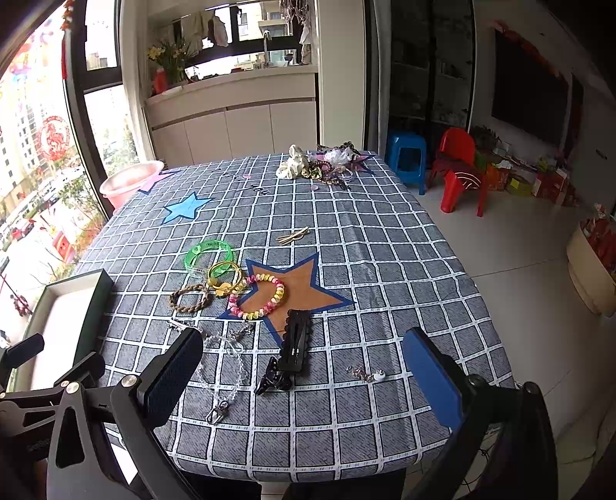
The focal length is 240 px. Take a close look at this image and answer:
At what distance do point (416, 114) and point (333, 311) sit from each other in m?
1.872

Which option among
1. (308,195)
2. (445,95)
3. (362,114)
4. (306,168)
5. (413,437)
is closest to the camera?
(413,437)

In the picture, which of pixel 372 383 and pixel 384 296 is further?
pixel 384 296

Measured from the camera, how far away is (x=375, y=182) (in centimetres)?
51.9

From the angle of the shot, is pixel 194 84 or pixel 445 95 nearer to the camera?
pixel 194 84

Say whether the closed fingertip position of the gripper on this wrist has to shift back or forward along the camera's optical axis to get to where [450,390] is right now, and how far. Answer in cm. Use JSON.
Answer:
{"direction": "back", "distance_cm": 6.9}

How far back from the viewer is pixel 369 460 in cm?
14.9

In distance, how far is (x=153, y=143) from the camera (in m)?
1.215

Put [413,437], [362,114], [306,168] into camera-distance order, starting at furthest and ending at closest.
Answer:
[362,114] > [306,168] > [413,437]

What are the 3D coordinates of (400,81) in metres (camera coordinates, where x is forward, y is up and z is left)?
(1.251, 1.341, -0.733)

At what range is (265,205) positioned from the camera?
0.444 metres

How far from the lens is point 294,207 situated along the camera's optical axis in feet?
1.442

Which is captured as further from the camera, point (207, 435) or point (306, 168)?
point (306, 168)

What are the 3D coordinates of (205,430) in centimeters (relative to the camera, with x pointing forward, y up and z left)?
(17.5, -16.5, 9.4)

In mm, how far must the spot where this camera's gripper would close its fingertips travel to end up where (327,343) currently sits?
129

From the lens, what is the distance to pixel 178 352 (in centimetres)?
8.1

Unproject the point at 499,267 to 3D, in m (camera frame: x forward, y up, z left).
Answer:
(1.025, -0.025, -1.149)

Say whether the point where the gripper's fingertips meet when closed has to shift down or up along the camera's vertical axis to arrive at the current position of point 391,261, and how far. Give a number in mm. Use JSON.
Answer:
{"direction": "up", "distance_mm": 39}

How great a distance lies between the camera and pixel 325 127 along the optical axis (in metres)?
1.244

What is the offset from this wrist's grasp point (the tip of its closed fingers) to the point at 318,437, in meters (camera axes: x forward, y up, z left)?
(0.043, -0.123, -0.014)

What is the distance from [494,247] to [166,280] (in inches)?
64.96

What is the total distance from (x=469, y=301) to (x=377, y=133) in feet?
4.315

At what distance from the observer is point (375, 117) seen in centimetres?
118.3

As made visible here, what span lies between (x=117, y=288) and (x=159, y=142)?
1.425 m

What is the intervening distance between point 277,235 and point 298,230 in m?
0.036

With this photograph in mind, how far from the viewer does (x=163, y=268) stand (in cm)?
33.7

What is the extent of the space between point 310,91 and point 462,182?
1120 mm
